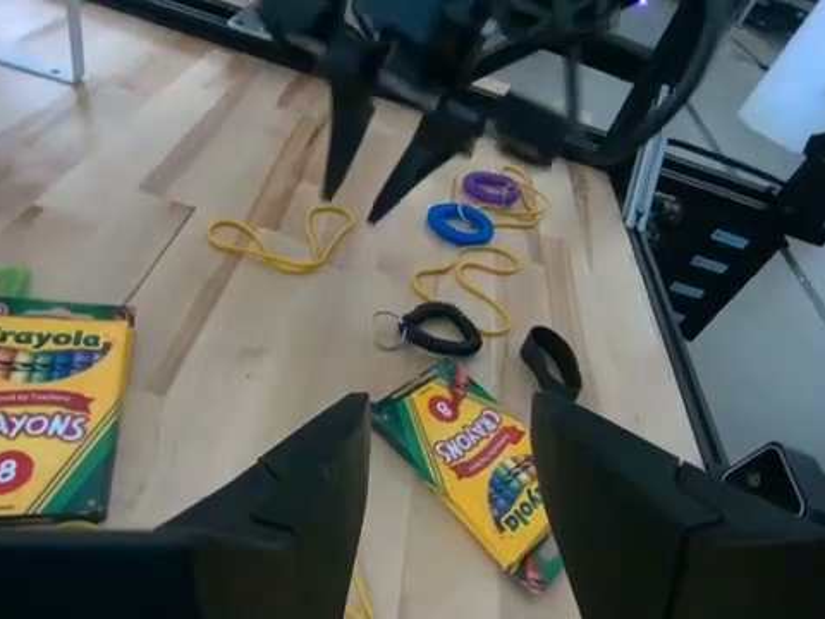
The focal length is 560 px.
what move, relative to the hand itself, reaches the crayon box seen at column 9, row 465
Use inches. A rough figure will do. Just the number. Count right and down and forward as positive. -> (-7, +3, +4)
